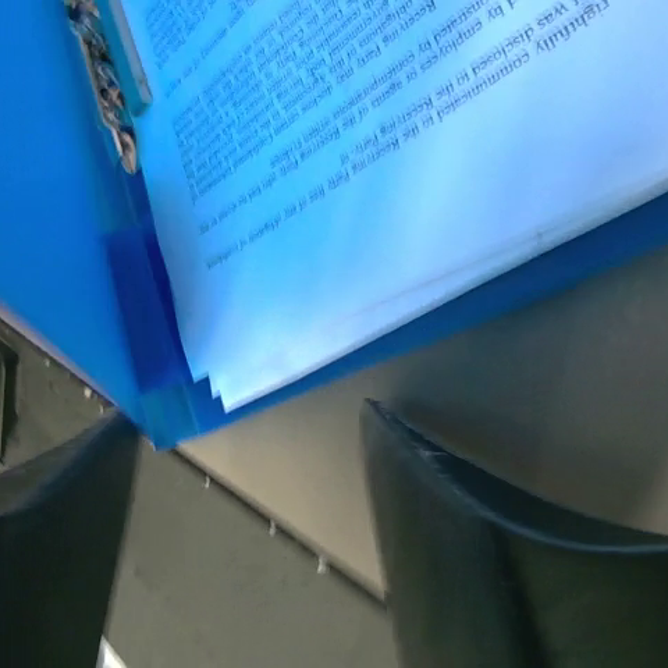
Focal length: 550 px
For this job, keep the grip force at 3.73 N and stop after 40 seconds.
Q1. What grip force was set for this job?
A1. 3.73 N

Q2. Would the gripper have to move left or right to meet the spot near column 405, row 167?
A2. right

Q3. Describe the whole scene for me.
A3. Printed pages, turned upside down from this view, lie in an open blue folder with a metal clip or fastener near the top left. The folder rests on a pale brown surface, with a grey area beyond its edge at the lower left. Two dark, blurry gripper fingers reach in from the bottom of the view.

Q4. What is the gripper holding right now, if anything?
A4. Nothing that can be seen.

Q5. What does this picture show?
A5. It shows an open blue folder of printed pages on a light brown surface, with a gripper's dark fingers in front.

